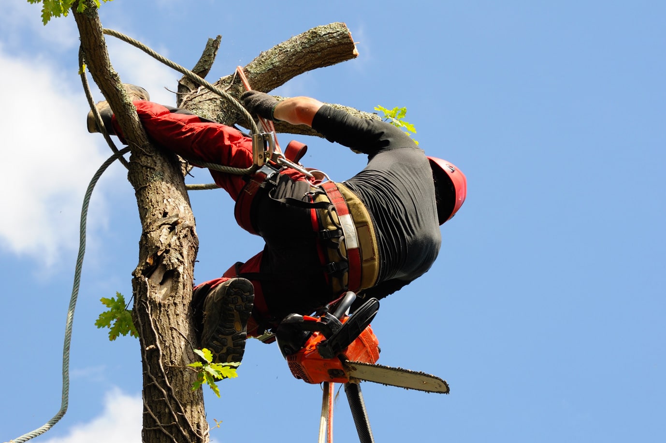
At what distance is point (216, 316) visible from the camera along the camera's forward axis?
618 cm

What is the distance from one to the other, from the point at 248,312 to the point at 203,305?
31 centimetres

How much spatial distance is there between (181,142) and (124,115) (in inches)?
11.9

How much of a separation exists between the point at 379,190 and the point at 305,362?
2.92ft

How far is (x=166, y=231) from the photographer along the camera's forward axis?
6.72 meters

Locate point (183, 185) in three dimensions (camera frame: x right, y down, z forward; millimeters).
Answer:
(-720, -172, 7484)

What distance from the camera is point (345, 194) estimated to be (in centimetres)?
700

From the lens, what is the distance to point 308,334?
6.89 m

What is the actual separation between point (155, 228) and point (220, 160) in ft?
2.26

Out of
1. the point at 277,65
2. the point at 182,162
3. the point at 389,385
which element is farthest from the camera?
the point at 277,65

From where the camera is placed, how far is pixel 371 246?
6.92 metres

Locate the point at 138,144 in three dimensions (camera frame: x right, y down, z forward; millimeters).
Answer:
(-927, -366, 7398)

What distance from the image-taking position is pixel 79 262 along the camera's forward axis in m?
7.26

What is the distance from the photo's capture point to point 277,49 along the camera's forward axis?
34.3 ft

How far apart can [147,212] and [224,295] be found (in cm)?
101

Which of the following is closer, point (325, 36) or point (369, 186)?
point (369, 186)

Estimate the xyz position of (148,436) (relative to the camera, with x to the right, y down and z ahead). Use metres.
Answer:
(-0.67, 0.78, 5.60)

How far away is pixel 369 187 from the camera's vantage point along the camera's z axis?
282 inches

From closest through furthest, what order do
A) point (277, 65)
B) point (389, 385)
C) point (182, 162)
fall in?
point (389, 385) < point (182, 162) < point (277, 65)

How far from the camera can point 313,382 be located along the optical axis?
7045mm

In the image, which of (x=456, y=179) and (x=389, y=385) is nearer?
(x=389, y=385)

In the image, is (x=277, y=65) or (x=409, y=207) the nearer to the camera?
(x=409, y=207)

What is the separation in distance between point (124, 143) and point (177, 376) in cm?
210
